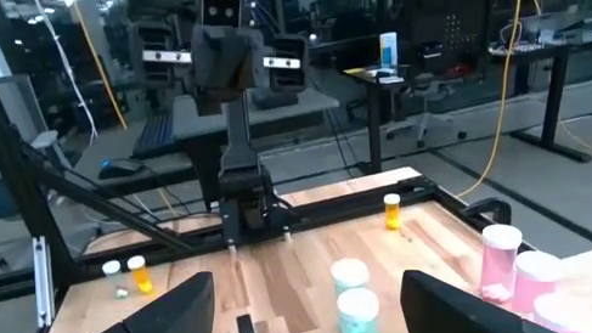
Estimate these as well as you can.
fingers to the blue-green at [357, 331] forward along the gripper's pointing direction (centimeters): 11.7
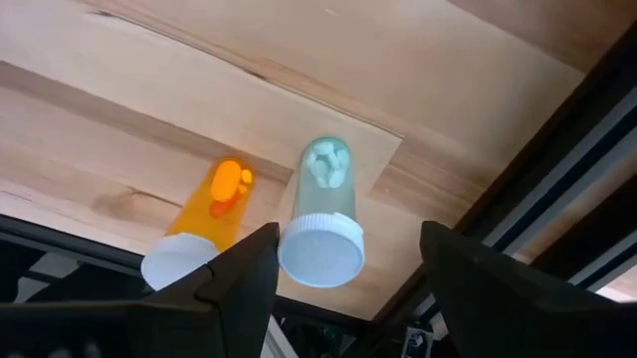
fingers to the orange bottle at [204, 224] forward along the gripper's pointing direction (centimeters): 0.6
